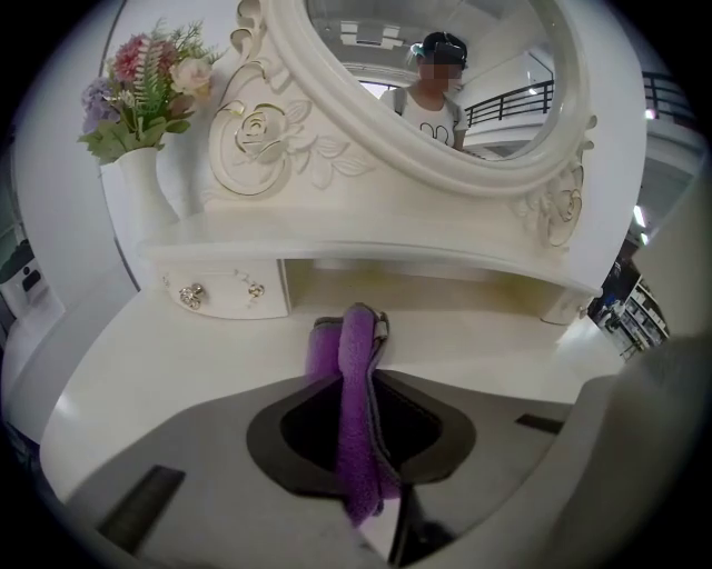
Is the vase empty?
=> No, it holds flowers.
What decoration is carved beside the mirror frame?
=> Roses and leaves
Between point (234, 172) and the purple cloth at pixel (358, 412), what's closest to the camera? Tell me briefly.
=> The purple cloth at pixel (358, 412) is in front.
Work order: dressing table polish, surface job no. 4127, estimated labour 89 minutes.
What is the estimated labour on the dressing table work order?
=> 89 minutes
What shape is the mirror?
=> The mirror is oval.
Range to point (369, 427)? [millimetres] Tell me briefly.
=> Maybe 81 mm.
